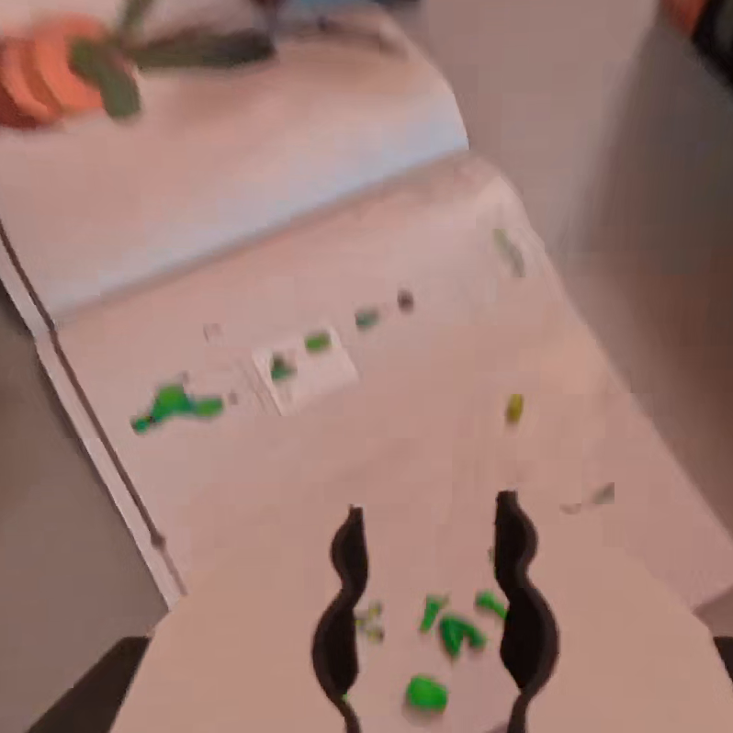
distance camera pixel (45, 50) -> 0.345 m.
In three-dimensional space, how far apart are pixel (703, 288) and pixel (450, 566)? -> 0.147 m.
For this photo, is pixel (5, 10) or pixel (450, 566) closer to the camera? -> Pixel (450, 566).
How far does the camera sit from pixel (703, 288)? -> 0.287 m.
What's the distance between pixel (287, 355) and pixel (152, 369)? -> 0.046 m.
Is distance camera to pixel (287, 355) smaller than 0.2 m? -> No.
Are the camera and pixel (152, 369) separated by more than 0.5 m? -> No.
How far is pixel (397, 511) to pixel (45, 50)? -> 0.232 m.
